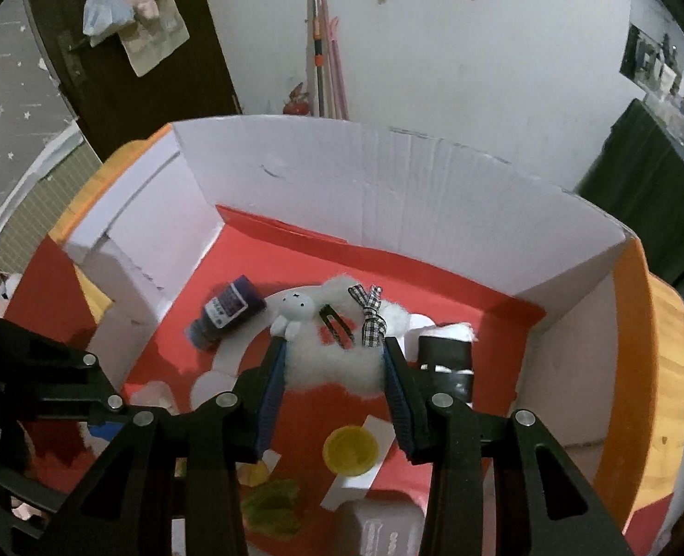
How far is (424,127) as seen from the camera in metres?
1.196

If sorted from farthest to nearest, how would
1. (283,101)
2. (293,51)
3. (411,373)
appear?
(283,101)
(293,51)
(411,373)

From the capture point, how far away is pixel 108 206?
0.457ft

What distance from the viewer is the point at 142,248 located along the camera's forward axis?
0.180m

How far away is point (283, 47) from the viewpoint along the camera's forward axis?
104.0 cm

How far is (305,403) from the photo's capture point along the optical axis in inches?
6.75

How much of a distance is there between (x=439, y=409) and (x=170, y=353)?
20.5 cm

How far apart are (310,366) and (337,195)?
0.098m

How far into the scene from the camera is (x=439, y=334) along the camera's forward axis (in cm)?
16.3

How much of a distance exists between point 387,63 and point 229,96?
98.0 cm

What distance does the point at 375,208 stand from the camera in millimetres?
160

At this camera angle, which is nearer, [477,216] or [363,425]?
[477,216]

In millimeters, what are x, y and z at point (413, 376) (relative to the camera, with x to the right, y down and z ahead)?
(25, 33, 93)

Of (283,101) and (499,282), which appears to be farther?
(283,101)

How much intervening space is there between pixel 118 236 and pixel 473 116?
4.392ft

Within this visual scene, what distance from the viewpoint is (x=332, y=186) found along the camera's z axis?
6.24 inches

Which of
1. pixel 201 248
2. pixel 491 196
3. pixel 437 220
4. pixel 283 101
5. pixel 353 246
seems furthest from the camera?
pixel 283 101

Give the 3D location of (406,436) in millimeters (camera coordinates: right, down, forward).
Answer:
(19, 45, 72)

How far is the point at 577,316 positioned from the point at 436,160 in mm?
106

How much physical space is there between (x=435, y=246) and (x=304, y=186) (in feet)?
0.280

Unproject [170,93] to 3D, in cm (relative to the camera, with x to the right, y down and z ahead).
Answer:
(-89.0, -97.8, 108.7)

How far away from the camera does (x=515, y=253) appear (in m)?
0.141

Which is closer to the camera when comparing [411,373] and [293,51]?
[411,373]
